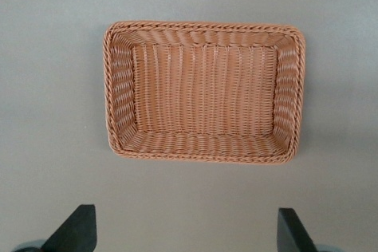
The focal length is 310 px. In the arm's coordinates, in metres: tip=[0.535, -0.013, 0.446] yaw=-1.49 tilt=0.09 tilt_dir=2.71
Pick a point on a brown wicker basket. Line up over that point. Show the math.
Brown wicker basket: at (205, 26)
Where the gripper would land: (211, 101)
Error right in the picture ~ -0.007 m
Error up in the picture ~ 0.136 m
Picture right, in the arm's axes = (cos(yaw), sin(yaw)) = (cos(-1.49), sin(-1.49)) = (0.081, -0.997)
Picture up, in the arm's axes = (-sin(yaw), cos(yaw)) = (0.997, 0.081)
Move = error right * picture right + error up * picture up = -0.007 * (0.081, -0.997) + 0.136 * (0.997, 0.081) = (0.135, 0.018) m
Goal = tip + move = (0.535, -0.013) + (0.135, 0.018) = (0.670, 0.005) m
Distance to move = sqrt(0.135**2 + 0.018**2) = 0.136 m
Lined up before the move (within 0.02 m)? 0.136 >= 0.02, so no
